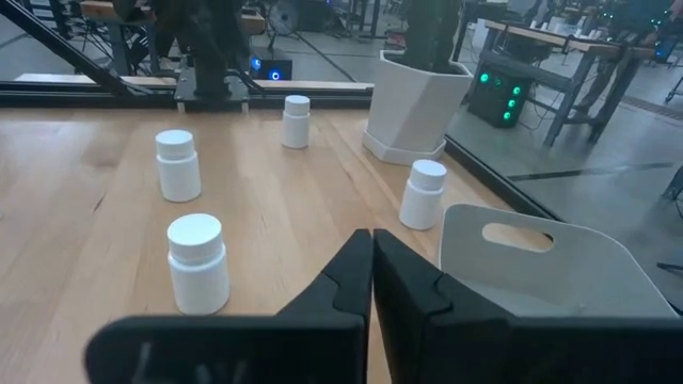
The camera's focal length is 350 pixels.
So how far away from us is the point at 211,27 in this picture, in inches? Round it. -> 18
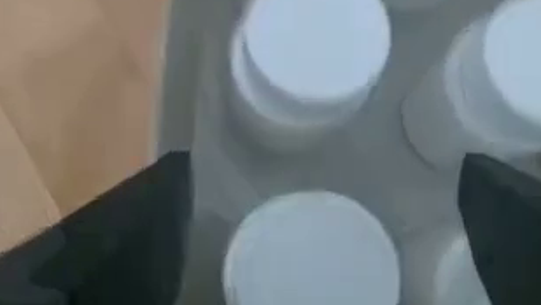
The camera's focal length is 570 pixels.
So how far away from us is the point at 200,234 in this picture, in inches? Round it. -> 8
